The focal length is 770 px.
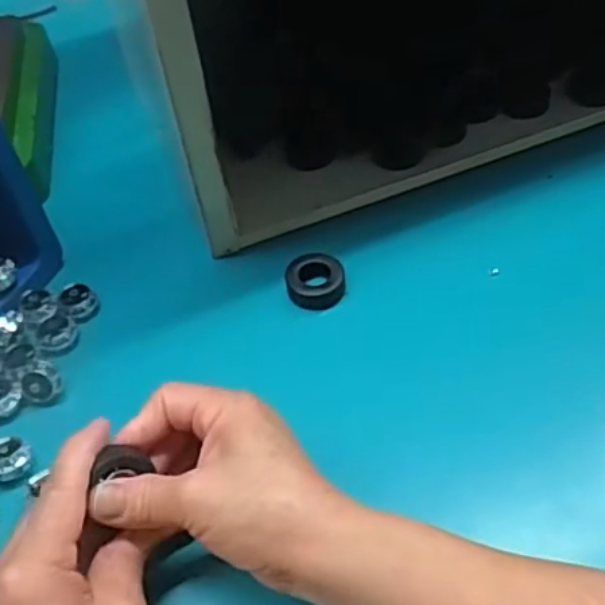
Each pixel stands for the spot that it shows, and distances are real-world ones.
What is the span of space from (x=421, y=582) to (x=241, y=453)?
93 mm

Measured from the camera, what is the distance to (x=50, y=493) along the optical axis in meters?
0.330

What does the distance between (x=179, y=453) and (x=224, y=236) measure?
0.592ft

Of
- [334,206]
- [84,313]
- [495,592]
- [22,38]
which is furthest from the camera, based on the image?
[22,38]

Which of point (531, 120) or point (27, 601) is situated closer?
point (27, 601)

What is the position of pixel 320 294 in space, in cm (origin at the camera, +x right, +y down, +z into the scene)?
(1.1, -0.5, 49.5)

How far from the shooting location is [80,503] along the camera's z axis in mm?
333

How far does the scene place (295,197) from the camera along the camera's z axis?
59.5 centimetres

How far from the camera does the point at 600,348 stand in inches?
37.37

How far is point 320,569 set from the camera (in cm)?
30.9

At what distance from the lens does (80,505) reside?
1.091ft

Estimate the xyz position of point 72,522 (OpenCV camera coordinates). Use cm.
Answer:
(-9.7, 9.2, 32.6)

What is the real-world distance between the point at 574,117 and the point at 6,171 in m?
0.443

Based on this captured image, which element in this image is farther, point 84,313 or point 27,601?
point 84,313

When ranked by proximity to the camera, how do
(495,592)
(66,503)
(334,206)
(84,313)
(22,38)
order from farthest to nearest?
(22,38)
(334,206)
(84,313)
(66,503)
(495,592)

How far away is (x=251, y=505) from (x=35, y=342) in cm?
22.6

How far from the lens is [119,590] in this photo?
0.329 m

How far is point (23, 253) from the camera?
1.702 feet

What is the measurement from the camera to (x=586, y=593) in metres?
0.288

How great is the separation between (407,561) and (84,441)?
0.153 m

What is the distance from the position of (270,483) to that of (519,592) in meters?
0.108

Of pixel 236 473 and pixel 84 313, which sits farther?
pixel 84 313

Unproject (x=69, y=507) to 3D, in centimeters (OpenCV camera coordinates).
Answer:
(-9.9, 8.7, 32.9)
